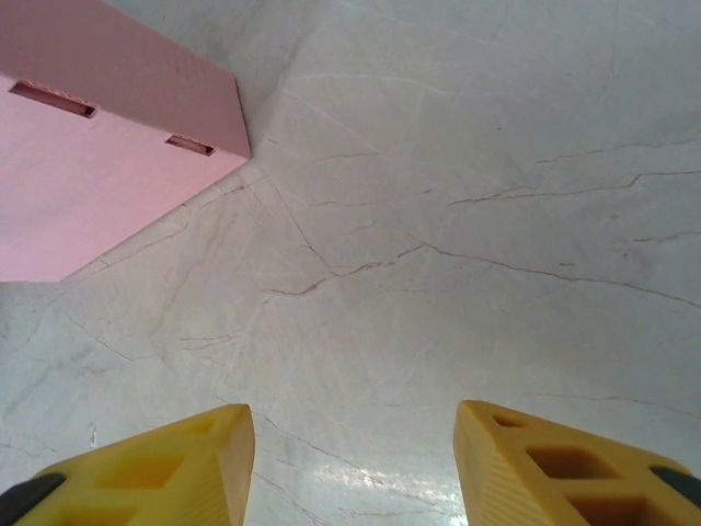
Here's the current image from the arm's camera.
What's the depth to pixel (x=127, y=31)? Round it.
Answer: Looking through the camera, pixel (x=127, y=31) is about 13 centimeters away.
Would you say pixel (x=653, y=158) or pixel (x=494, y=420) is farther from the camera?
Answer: Between pixel (x=494, y=420) and pixel (x=653, y=158), the one that lies farther from the camera is pixel (x=653, y=158).
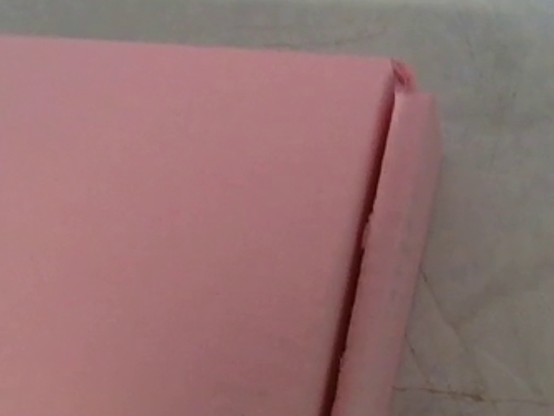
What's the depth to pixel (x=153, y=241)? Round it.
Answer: Looking through the camera, pixel (x=153, y=241) is about 11 centimeters away.
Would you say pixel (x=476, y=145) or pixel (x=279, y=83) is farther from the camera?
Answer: Between pixel (x=279, y=83) and pixel (x=476, y=145), the one that lies farther from the camera is pixel (x=476, y=145).
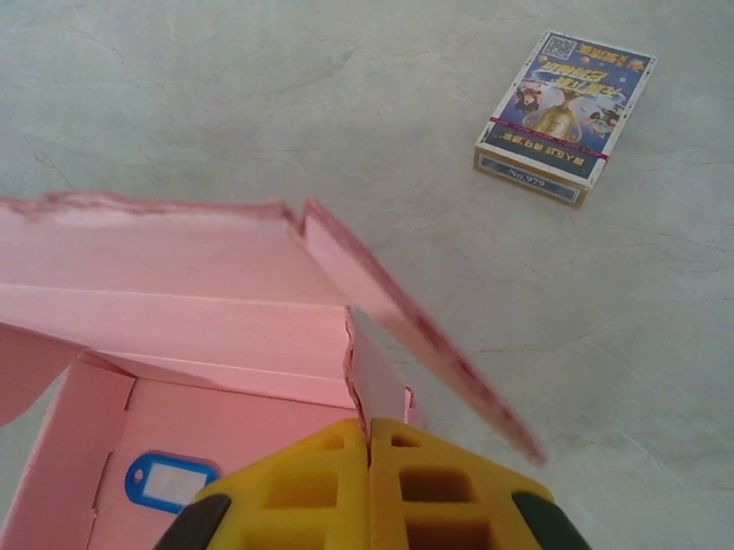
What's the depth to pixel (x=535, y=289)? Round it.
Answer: Looking through the camera, pixel (x=535, y=289) is about 21 centimeters away.
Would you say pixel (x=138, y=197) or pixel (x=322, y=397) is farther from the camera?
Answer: Between pixel (x=322, y=397) and pixel (x=138, y=197), the one that lies farther from the camera is pixel (x=138, y=197).
